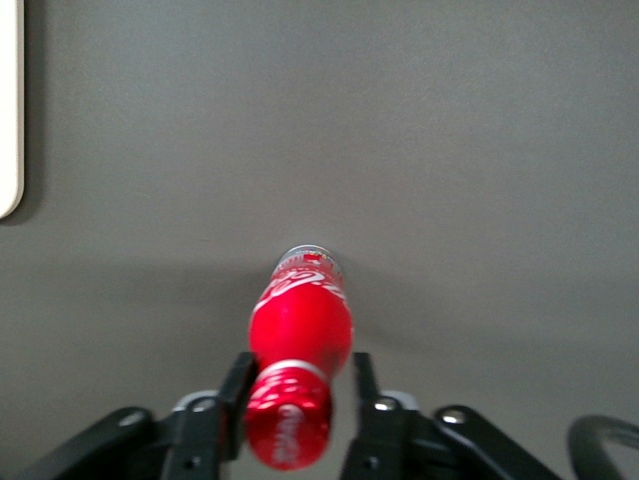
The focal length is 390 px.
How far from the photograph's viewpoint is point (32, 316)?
30.3 centimetres

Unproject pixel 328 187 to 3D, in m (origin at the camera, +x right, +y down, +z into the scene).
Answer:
(0.004, -0.039, 0.283)

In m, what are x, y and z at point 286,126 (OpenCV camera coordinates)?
(-0.027, -0.082, 0.278)

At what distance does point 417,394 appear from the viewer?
30.5 centimetres

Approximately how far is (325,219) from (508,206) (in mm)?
135

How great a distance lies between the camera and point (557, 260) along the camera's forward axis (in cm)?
28.7

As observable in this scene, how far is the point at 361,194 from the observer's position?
11.16 inches

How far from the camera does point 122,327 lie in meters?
0.30

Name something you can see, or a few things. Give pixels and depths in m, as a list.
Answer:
- bottle (302,320): 0.157 m

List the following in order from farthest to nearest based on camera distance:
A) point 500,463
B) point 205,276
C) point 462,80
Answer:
point 205,276, point 462,80, point 500,463

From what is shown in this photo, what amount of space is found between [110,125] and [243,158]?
10.1 cm

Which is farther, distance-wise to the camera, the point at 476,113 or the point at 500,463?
the point at 476,113

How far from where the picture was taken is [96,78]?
0.905 ft

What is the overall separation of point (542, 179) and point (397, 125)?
113 mm

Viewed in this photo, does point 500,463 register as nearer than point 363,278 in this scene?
Yes

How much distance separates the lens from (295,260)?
0.820ft

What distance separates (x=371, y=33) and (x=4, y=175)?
289mm

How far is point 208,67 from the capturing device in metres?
0.27
